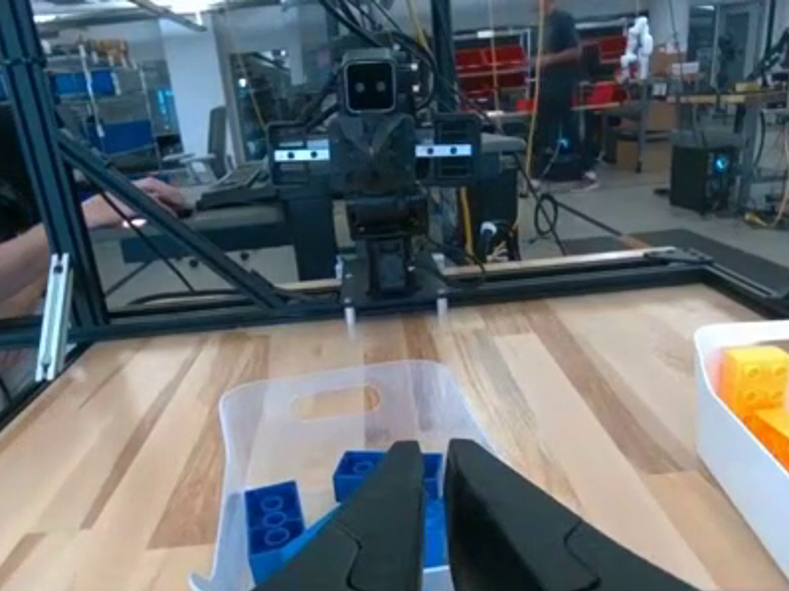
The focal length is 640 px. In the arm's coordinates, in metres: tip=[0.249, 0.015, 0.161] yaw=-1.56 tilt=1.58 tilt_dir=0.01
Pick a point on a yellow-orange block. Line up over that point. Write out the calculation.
Yellow-orange block: pixel (756, 364)
Where the gripper would land: below the image
Gap right in the image ≈ 0.211 m
Gap up in the image ≈ 0.264 m
Image right, in the arm's axes = (cos(yaw), sin(yaw)) = (cos(-1.56), sin(-1.56)) = (0.011, -1.000)
Image up, in the arm's axes = (-sin(yaw), cos(yaw)) = (1.000, 0.011)
Move = gap right × image right + gap up × image up = 0.211 × (0.011, -1.000) + 0.264 × (1.000, 0.011) = (0.266, -0.208) m
New position = tip + move = (0.249, 0.015) + (0.266, -0.208) = (0.515, -0.193) m
Distance to move = √(0.266² + (-0.208)²) = 0.338 m
Lined up before moving (within 0.02 m)? 0.338 ≥ 0.02, so no
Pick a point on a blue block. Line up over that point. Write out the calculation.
Blue block: pixel (273, 510)
Where the gripper would land: below the image
Gap right in the image ≈ -0.082 m
Gap up in the image ≈ 0.211 m
Image right, in the arm's axes = (cos(yaw), sin(yaw)) = (cos(-1.56), sin(-1.56)) = (0.011, -1.000)
Image up, in the arm's axes = (-sin(yaw), cos(yaw)) = (1.000, 0.011)
Move = gap right × image right + gap up × image up = -0.082 × (0.011, -1.000) + 0.211 × (1.000, 0.011) = (0.210, 0.084) m
New position = tip + move = (0.249, 0.015) + (0.210, 0.084) = (0.459, 0.099) m
Distance to move = √(0.210² + 0.084²) = 0.226 m
Lined up before moving (within 0.02 m)? 0.226 ≥ 0.02, so no
